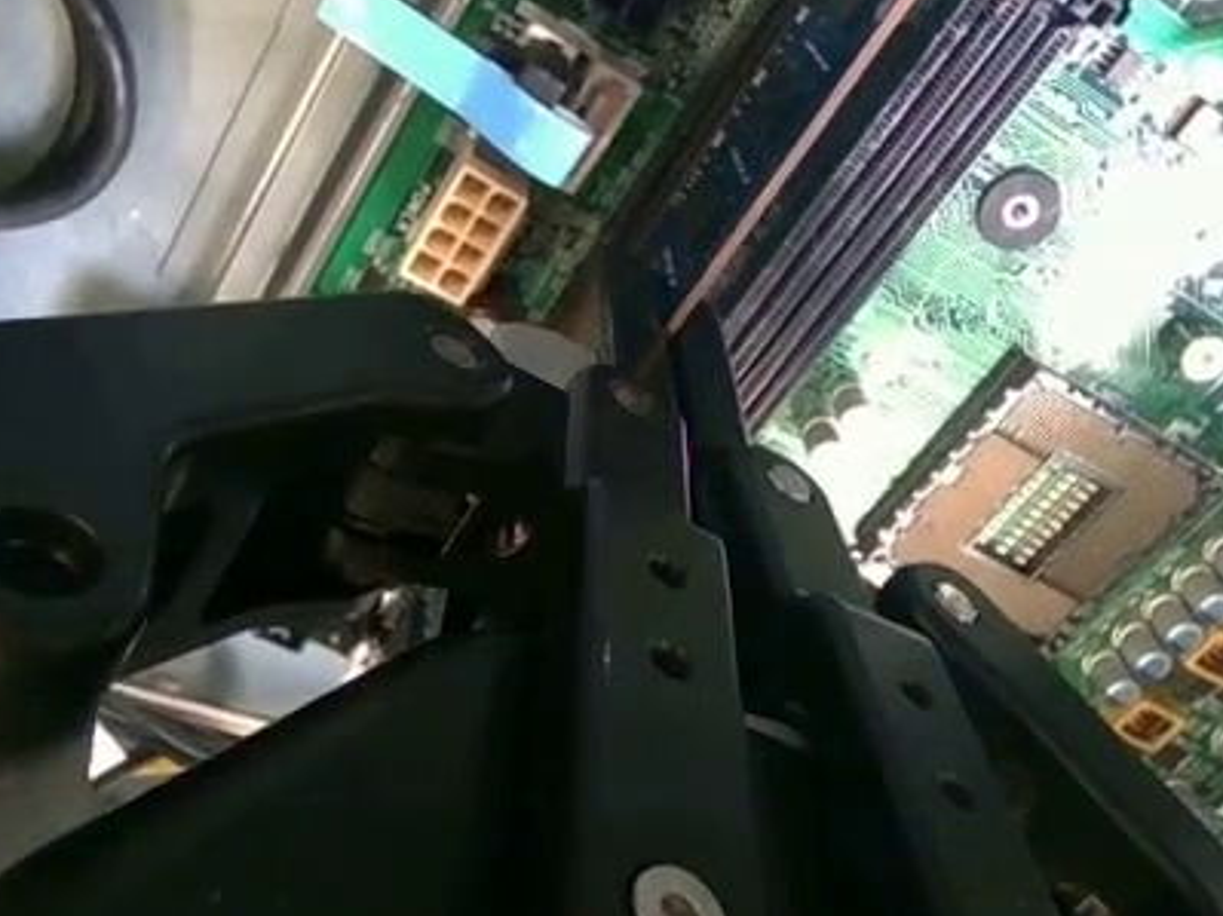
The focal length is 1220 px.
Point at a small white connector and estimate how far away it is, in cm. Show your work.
Location: (467, 219)
Edge pixels: (427, 209), (505, 252)
Size in the image = sqrt((505 - 427)^2 + (252 - 209)^2) = 89 px
Actual size: about 1.2 cm
Distance from the camera = focal length * actual size / size in the image = 1220 * 1.2 / 89 = 16.4 cm
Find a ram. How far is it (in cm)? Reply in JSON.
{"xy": [816, 124], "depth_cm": 15.3}
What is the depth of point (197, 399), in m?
0.088
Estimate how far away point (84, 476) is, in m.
0.075
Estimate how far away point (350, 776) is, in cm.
7.2
